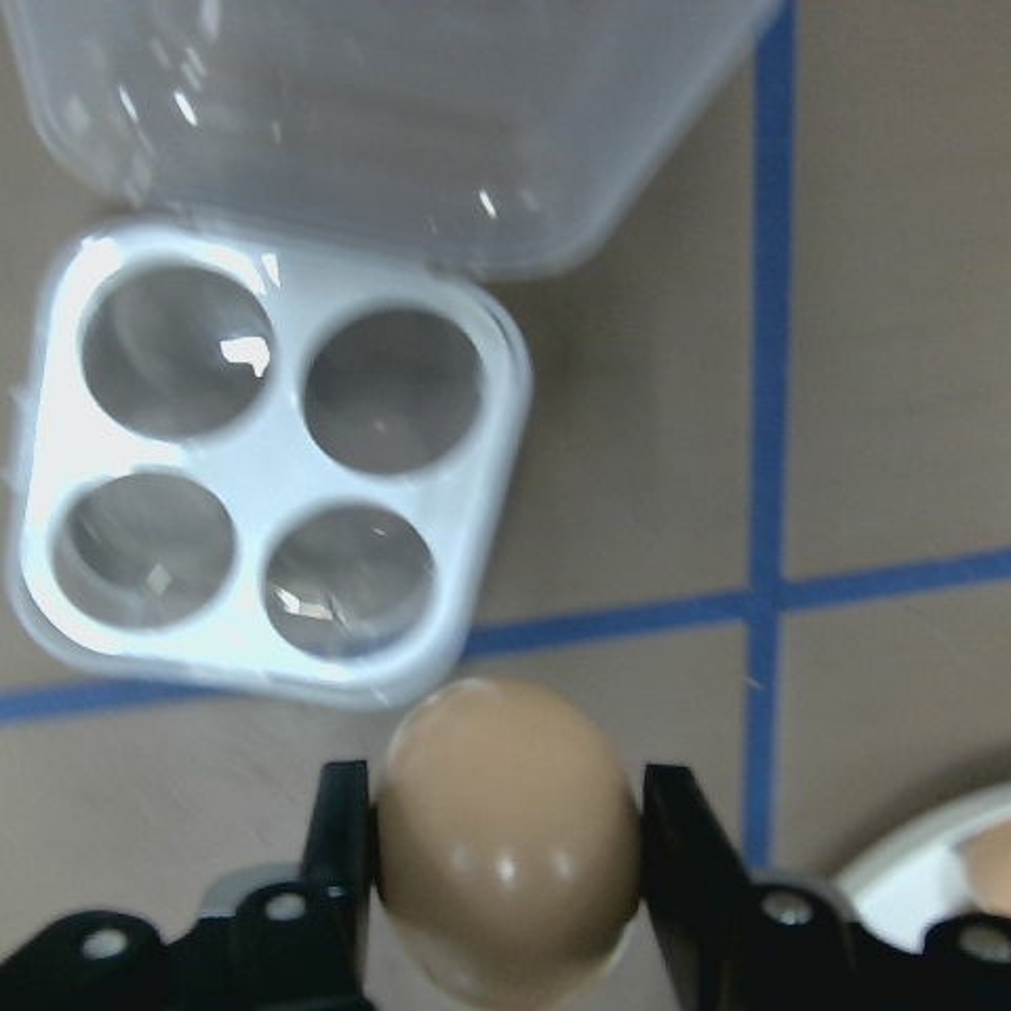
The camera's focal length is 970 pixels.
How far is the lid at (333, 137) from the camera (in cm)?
22.4
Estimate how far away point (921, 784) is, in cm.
29.6
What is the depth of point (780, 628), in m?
0.275
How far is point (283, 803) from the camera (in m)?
0.279
